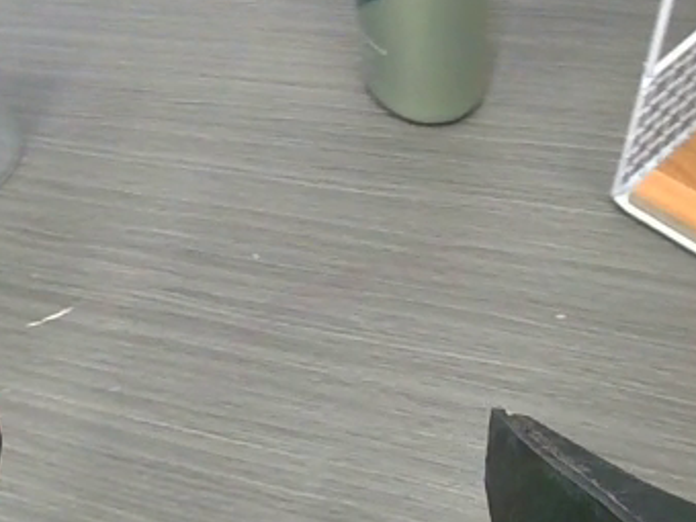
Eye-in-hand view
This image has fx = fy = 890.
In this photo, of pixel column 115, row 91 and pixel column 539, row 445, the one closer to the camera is pixel column 539, row 445.
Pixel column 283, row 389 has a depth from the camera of 41.4 centimeters.
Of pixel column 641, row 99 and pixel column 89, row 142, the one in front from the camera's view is pixel column 641, row 99.
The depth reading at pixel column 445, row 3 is 44.8 centimeters.
